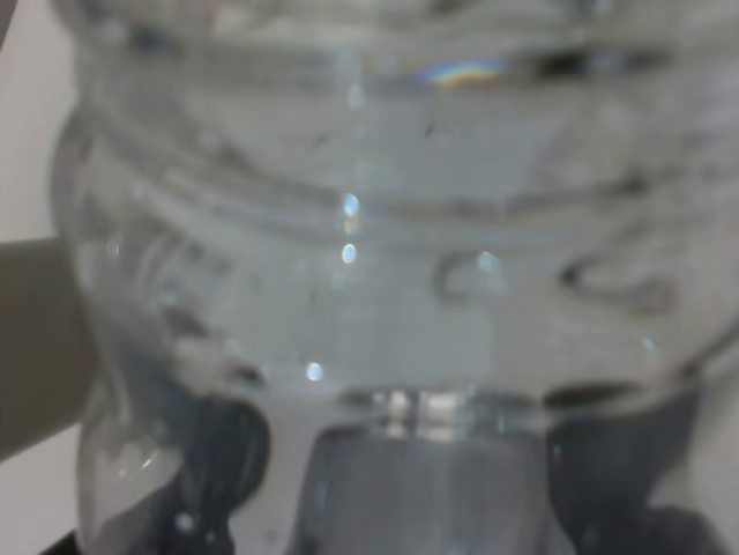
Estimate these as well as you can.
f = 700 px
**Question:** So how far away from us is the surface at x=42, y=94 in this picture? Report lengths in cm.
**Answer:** 24.8 centimetres.

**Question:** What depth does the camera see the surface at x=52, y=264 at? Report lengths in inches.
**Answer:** 9.7 inches.

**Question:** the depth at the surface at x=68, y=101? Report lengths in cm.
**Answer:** 24.6 centimetres.

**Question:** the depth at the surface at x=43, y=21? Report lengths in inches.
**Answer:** 9.6 inches.

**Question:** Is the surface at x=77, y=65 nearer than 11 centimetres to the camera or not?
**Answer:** No.

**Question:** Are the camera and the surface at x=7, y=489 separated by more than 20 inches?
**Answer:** No.

